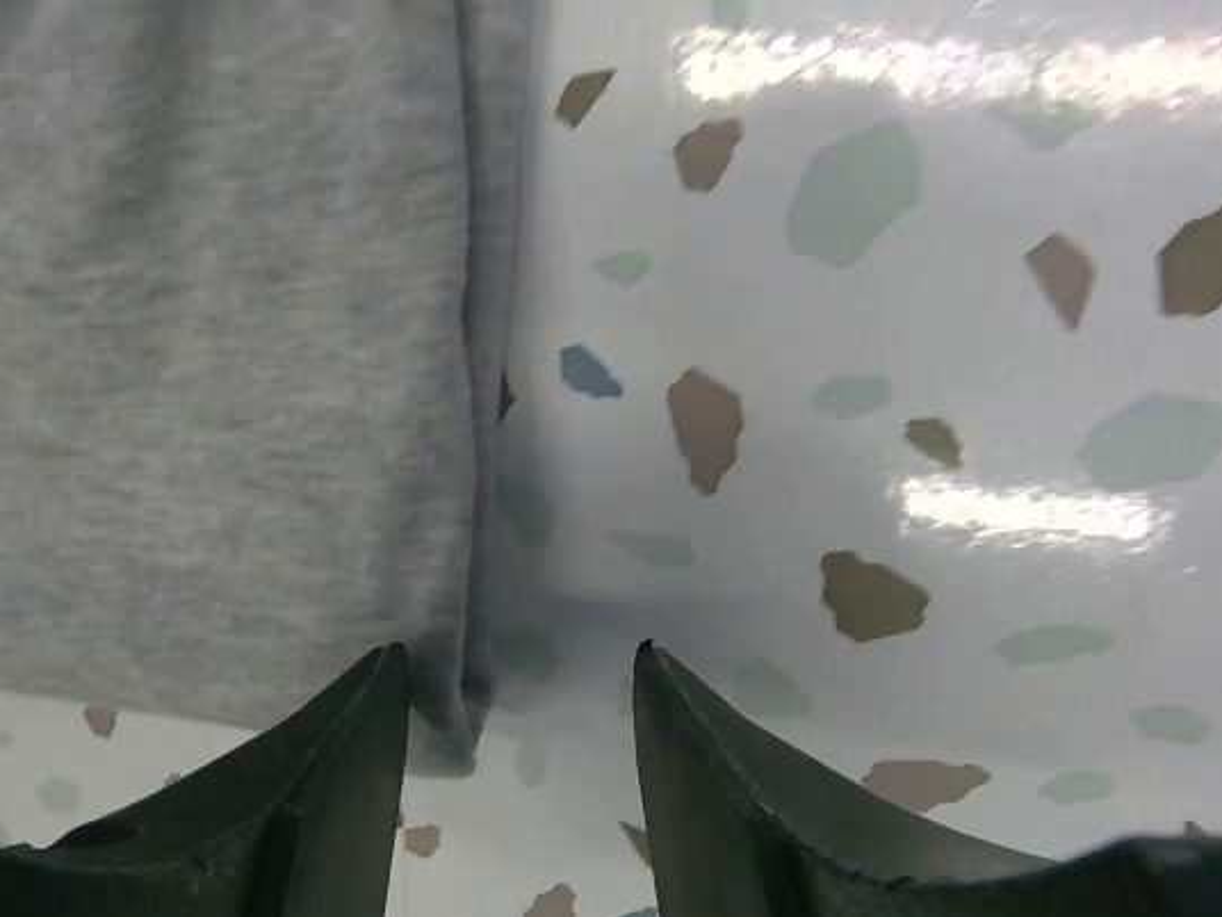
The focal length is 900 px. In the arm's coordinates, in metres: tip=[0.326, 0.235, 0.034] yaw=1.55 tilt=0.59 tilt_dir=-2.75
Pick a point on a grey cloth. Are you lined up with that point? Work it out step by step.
Grey cloth: pixel (140, 341)
Going straight down, the gripper lands at: (549, 619)
Error right in the picture ≈ -0.071 m
Error up in the picture ≈ 0.051 m
Picture right, in the arm's axes = (cos(yaw), sin(yaw)) = (cos(1.55), sin(1.55)) = (0.021, 1.000)
Picture up, in the arm's axes = (-sin(yaw), cos(yaw)) = (-1.000, 0.021)
Move = error right · picture right + error up · picture up = -0.071 · (0.021, 1.000) + 0.051 · (-1.000, 0.021) = (-0.052, -0.070) m
Goal = tip + move = (0.326, 0.235) + (-0.052, -0.070) = (0.274, 0.165) m
Distance to move = √((-0.052)² + (-0.070)²) = 0.087 m
Lined up (within 0.02 m)? 0.087 ≥ 0.02, so no
